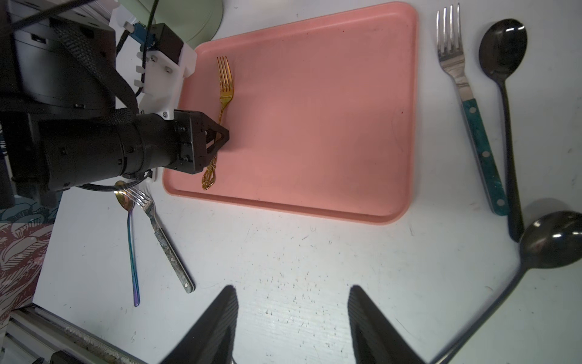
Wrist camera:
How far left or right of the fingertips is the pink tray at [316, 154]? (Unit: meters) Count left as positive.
-0.031
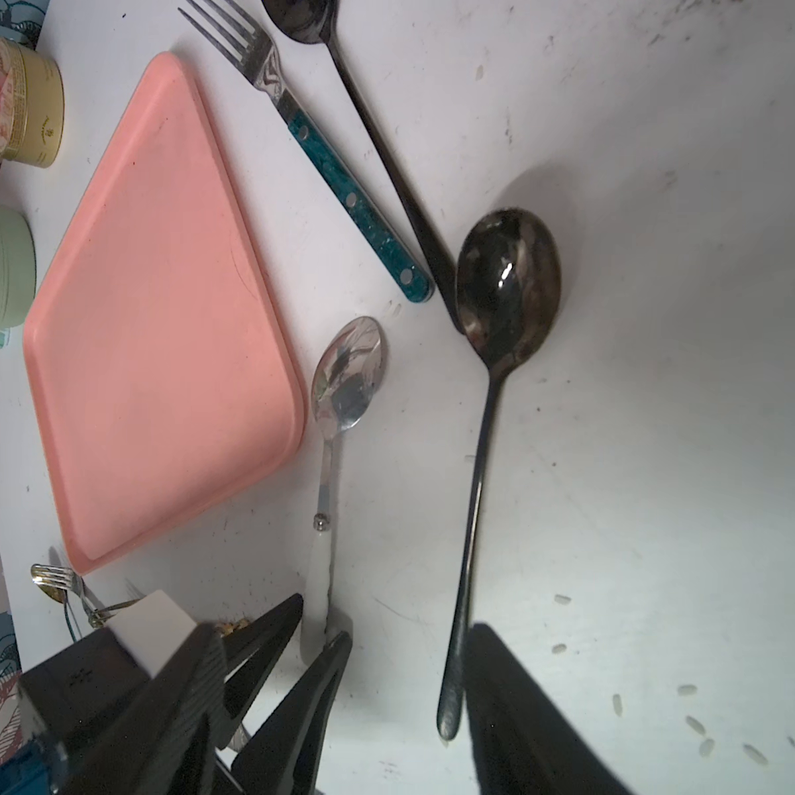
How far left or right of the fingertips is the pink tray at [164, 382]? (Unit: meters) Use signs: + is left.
0.136
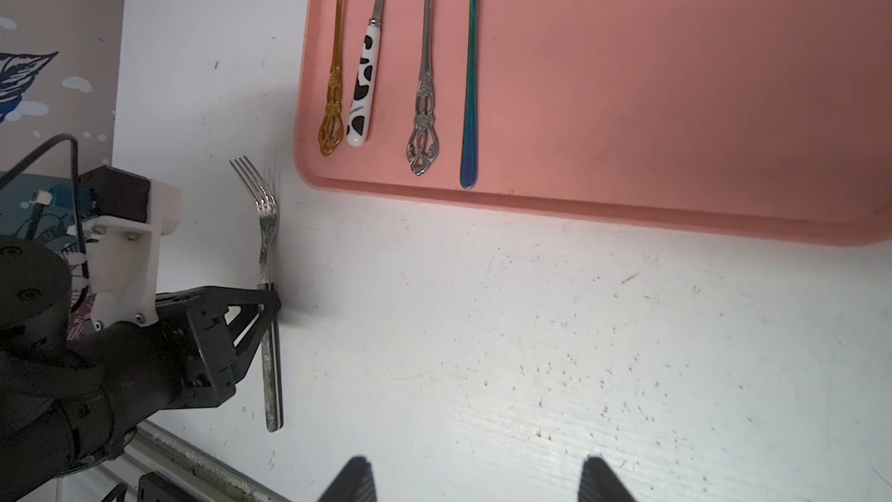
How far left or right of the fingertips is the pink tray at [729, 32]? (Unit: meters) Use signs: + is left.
-0.126
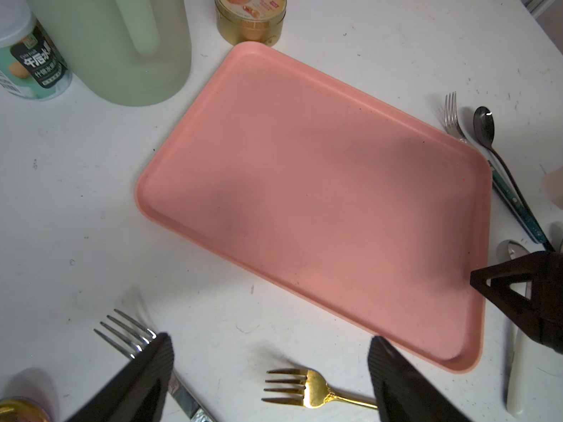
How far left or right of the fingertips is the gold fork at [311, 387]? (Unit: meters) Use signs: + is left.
-0.034
